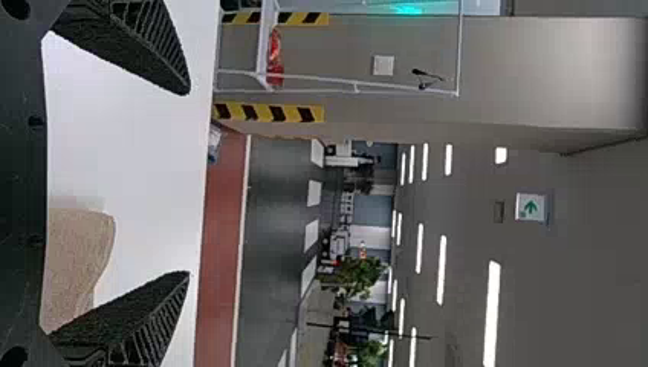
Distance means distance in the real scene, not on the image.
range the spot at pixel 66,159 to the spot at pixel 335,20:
2.11 m
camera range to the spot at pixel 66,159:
0.32 m
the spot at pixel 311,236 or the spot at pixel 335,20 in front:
the spot at pixel 335,20
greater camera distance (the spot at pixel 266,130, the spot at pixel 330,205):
the spot at pixel 330,205
